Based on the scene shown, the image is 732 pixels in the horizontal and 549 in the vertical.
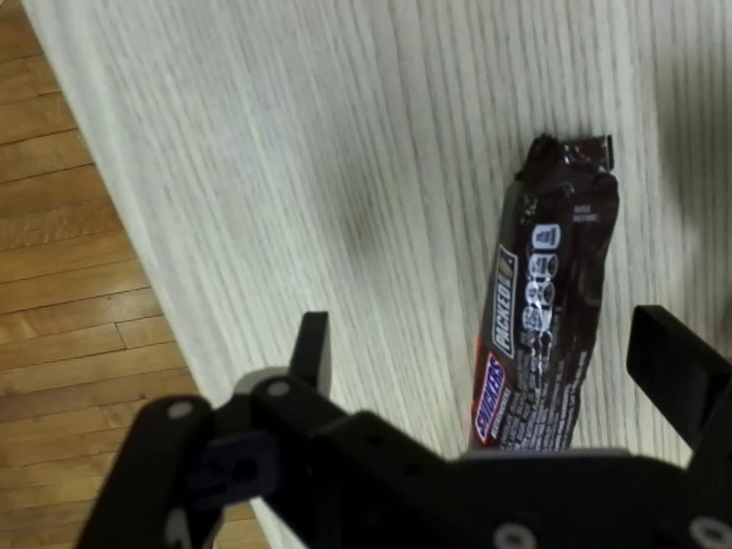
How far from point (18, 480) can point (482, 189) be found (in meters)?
1.498

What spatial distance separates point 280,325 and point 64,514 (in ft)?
4.735

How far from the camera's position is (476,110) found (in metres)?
0.167

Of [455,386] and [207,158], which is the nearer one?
[207,158]

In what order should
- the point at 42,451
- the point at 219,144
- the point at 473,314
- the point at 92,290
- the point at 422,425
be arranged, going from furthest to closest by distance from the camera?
1. the point at 42,451
2. the point at 92,290
3. the point at 422,425
4. the point at 473,314
5. the point at 219,144

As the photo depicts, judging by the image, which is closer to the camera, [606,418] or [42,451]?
[606,418]

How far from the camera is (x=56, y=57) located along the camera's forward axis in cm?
16.6

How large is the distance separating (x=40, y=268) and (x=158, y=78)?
1079mm

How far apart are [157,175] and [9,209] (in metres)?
1.051

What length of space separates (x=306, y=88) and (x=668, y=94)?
106 millimetres

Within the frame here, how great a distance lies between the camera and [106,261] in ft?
3.513

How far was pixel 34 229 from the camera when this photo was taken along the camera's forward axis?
1057 mm

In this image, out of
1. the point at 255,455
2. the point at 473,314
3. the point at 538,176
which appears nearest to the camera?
the point at 255,455

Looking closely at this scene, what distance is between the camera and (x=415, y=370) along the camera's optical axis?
20.8 cm

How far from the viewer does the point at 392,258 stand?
0.190 meters

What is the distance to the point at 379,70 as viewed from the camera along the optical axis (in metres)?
0.165

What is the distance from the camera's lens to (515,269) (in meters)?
0.161

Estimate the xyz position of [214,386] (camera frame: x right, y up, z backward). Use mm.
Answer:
(-57, -42, -213)

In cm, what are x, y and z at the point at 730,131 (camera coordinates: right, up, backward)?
(10.7, 4.2, -16.4)

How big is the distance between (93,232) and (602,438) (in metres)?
1.036

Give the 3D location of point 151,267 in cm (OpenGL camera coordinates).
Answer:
(-7.4, 0.2, -19.4)

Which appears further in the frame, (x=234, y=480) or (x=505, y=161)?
(x=505, y=161)

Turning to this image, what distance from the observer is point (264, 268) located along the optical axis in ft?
0.634
